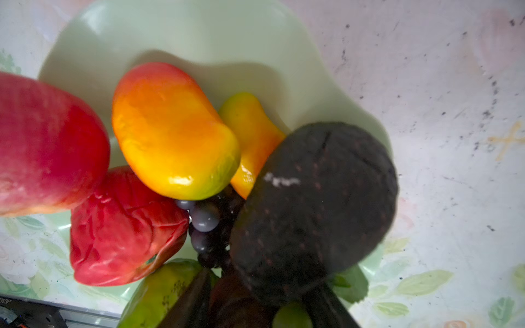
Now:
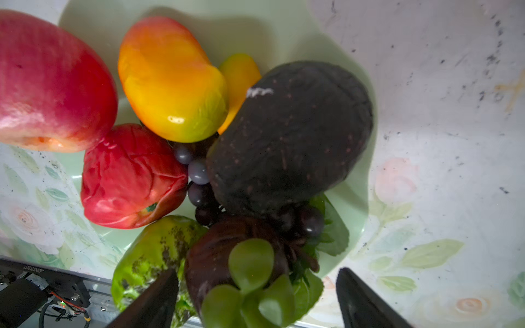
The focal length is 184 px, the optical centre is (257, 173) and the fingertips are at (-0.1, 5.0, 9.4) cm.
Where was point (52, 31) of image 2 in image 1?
[35, 91]
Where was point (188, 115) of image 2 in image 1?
[198, 180]
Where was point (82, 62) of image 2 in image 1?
[71, 120]
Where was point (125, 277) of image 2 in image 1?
out of view
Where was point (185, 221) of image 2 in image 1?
[188, 270]
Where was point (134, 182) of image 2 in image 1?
[132, 240]
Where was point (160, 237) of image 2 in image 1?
[162, 296]
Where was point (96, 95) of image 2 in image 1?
[88, 153]
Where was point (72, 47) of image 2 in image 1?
[59, 105]
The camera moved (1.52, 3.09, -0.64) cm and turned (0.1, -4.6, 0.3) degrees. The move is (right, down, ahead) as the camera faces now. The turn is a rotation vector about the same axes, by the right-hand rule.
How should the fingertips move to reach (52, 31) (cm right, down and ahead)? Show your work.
In image 1: (35, 91)
Lens distortion: small
Corrected for the turn = (35, 91) rotated by (-0.1, 4.6, -0.3) degrees = (68, 99)
Disparity in y = 99 − 31 = 68 px
Pixels from centre = 99 − 173 = -74 px
Depth = (focal length × move down − pixels from centre × move ahead) ÷ disparity = (184 × 3.09 − (-74) × (-0.64)) ÷ 68 = (568.56 − 47.36) ÷ 68 = 521.2 ÷ 68 = 7.7 cm
Right of the camera ≈ -8.5 cm
Down from the camera ≈ -5.6 cm
From the fingertips = (right, down, depth) − fingertips = (-8.5, -5.6, 7.7) − (-0.1, 5.0, 9.4) = (-8.4, -10.6, -1.7) cm
If I closed now, would that point be between the fingertips? no
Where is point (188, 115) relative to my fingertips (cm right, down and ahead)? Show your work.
In image 1: (198, 180)
Lens distortion: small
Corrected for the turn = (198, 180) rotated by (-0.1, 4.6, -0.3) degrees = (214, 180)
Disparity in y = 180 − 115 = 65 px
Pixels from centre = 180 − 173 = 7 px
Depth = (focal length × move down − pixels from centre × move ahead) ÷ disparity = (184 × 3.09 − 7 × (-0.64)) ÷ 65 = (568.56 − (-4.48)) ÷ 65 = 573.04 ÷ 65 = 8.8 cm
Right of the camera ≈ -3.3 cm
Down from the camera ≈ -2.6 cm
From the fingertips = (right, down, depth) − fingertips = (-3.3, -2.6, 8.8) − (-0.1, 5.0, 9.4) = (-3.2, -7.6, -0.6) cm
If I closed now, would that point be between the fingertips? no
